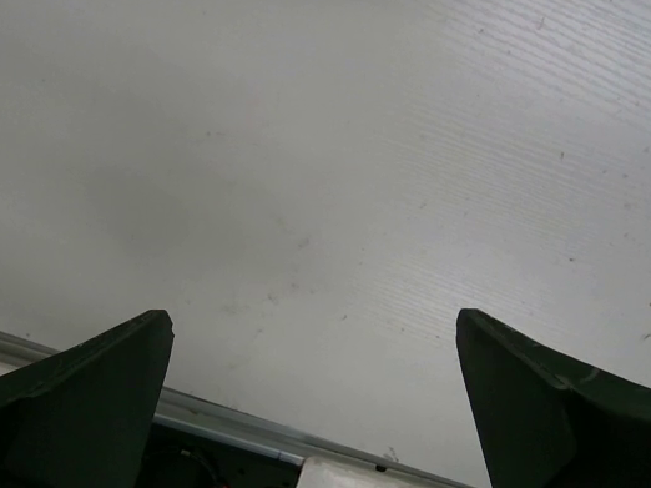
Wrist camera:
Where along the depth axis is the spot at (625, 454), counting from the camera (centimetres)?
6.4 centimetres
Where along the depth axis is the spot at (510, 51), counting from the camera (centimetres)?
29.3 centimetres
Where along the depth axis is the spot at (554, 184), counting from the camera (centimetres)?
31.7 centimetres
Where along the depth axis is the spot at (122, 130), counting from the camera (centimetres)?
32.6 centimetres
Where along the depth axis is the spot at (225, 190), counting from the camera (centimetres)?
33.6 centimetres
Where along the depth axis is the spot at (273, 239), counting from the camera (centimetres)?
34.5 centimetres
